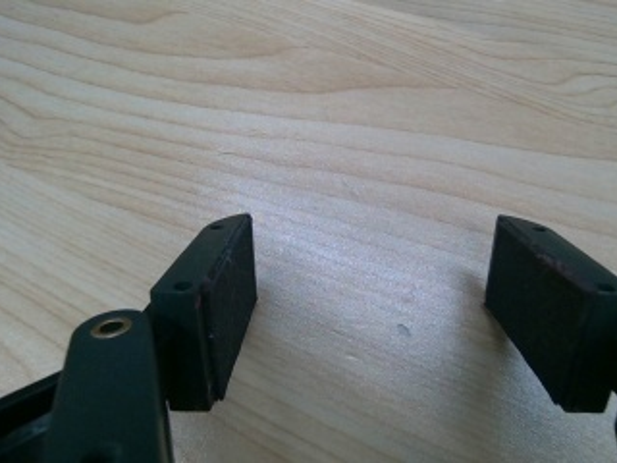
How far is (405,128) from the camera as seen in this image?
131 mm

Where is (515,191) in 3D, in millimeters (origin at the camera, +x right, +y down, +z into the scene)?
(60, -11, 117)

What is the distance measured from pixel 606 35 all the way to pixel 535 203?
8.8 centimetres

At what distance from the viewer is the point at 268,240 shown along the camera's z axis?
0.376ft

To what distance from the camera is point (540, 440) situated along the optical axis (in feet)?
0.282

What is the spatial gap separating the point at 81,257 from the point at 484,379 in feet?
0.350

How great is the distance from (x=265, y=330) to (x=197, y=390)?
36 millimetres

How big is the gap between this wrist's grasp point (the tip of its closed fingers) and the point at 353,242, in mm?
6

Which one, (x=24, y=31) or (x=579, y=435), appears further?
(x=24, y=31)

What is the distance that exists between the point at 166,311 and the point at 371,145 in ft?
0.280

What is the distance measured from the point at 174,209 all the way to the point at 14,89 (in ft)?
0.263

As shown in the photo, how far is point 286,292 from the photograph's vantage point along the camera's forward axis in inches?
4.22

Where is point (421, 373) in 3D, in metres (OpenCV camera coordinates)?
(0.026, 0.033, 0.095)

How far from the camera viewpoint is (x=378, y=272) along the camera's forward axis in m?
0.108

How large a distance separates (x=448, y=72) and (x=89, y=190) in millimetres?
122

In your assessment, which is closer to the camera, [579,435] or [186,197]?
[579,435]

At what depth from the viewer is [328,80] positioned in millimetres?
144

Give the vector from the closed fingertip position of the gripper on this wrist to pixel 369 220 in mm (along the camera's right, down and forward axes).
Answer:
(0, -9, 4)

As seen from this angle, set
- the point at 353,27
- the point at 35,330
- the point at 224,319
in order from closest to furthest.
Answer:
the point at 224,319
the point at 35,330
the point at 353,27

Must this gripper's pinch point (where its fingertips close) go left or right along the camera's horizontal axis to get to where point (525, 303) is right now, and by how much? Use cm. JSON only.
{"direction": "right", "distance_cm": 2.4}

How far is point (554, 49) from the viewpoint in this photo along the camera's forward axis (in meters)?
0.146

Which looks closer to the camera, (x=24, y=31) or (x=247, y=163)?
(x=247, y=163)

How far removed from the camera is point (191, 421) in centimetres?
9.4

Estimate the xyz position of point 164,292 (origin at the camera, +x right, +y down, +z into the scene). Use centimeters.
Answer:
(-2.1, 0.9, 6.3)

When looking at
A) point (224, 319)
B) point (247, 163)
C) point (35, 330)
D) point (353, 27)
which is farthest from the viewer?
point (353, 27)

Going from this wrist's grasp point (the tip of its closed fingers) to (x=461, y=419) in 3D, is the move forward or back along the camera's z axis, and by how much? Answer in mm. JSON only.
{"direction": "back", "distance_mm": 22}

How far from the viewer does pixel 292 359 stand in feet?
0.324
